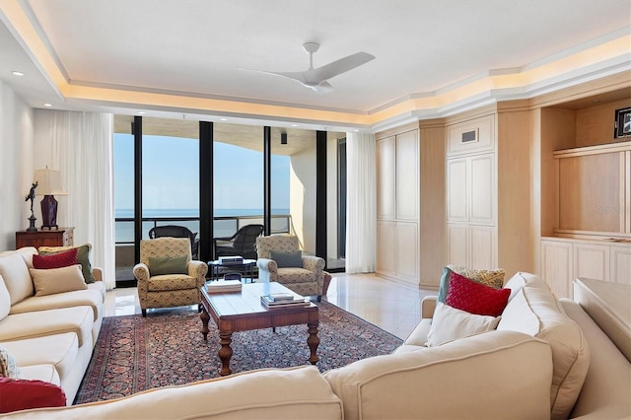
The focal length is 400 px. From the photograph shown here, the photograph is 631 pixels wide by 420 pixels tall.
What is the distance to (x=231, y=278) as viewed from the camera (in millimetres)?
4352

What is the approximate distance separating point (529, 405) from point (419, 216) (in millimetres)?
5292

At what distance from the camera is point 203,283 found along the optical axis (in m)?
4.73

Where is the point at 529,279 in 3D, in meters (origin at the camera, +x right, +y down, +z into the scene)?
(1.19, 0.39, 2.21)

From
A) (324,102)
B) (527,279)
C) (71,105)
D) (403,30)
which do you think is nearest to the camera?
(527,279)

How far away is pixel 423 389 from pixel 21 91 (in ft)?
17.6

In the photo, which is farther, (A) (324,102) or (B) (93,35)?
(A) (324,102)

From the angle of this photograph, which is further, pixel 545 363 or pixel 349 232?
pixel 349 232

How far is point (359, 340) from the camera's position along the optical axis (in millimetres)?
3746

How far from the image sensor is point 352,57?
11.5 feet

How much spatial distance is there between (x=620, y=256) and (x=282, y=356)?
3.52 metres

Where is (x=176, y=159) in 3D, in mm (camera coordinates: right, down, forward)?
(-2290, -839, 6598)

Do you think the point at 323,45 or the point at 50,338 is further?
the point at 323,45

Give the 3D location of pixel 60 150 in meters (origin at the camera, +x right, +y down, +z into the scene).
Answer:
(-3.55, -0.83, 5.56)

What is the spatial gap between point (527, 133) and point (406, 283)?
2865 millimetres

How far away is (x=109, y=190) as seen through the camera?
5.89 meters

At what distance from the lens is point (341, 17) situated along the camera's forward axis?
136 inches

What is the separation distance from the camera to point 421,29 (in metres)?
3.70

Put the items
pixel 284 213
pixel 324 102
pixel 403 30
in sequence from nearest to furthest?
pixel 403 30, pixel 324 102, pixel 284 213

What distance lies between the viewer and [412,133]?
6316 millimetres

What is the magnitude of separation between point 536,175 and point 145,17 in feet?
15.1

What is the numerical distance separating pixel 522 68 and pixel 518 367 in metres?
4.69

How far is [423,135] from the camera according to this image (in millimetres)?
6094
